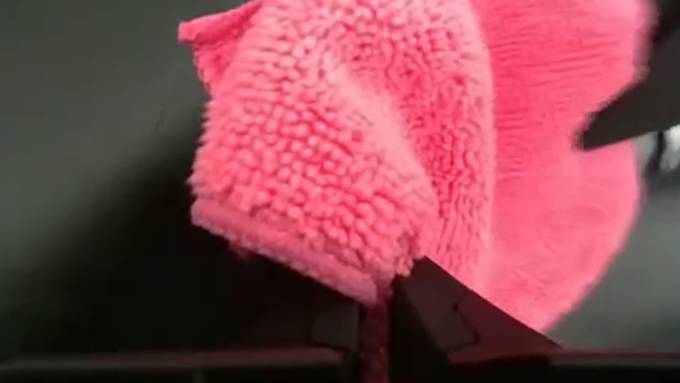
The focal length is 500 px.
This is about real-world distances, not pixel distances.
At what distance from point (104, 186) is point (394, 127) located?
0.098 meters

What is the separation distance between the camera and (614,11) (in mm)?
126

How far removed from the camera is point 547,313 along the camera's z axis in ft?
0.449

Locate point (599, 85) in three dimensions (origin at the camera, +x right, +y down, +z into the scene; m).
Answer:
(0.067, -0.028, 0.129)

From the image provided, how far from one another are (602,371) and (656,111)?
0.375 ft

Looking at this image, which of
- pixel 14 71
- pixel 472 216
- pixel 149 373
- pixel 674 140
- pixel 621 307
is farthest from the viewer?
pixel 674 140

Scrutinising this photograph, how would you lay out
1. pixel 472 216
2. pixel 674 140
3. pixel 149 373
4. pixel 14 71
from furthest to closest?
pixel 674 140 > pixel 14 71 > pixel 472 216 > pixel 149 373

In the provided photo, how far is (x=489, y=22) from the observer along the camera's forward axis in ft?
0.404

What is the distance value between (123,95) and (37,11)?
36 millimetres

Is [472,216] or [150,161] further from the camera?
[150,161]

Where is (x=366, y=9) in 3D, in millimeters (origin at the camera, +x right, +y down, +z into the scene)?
(5, -36, 98)

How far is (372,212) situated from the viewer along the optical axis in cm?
8.6

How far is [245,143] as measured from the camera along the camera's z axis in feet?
0.287

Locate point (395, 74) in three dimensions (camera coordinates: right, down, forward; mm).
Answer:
(11, -24, 101)

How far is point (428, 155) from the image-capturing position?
105 millimetres

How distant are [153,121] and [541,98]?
0.390 ft

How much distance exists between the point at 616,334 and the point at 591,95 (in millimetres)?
210

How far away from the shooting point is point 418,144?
0.339ft

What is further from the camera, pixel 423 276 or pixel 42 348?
pixel 42 348

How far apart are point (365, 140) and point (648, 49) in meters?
0.085

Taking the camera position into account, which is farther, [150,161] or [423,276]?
[150,161]

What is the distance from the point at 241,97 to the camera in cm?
9.0

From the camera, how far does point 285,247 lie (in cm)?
8.4
